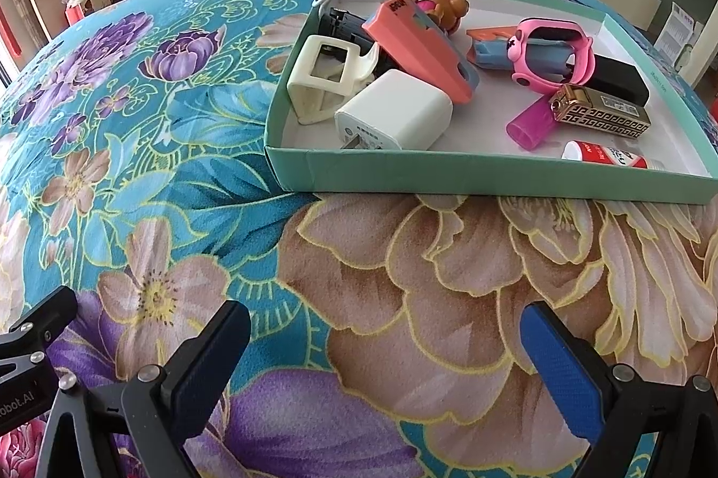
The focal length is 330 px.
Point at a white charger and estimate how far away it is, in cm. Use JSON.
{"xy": [395, 114], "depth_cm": 14.2}
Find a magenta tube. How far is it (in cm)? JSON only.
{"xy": [528, 127], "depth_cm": 16.3}
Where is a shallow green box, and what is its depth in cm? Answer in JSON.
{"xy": [491, 175], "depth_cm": 13.7}
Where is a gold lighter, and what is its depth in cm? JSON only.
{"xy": [600, 111], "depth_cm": 15.4}
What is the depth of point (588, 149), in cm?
14.2
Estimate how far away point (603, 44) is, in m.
0.256
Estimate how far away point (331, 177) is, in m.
0.141
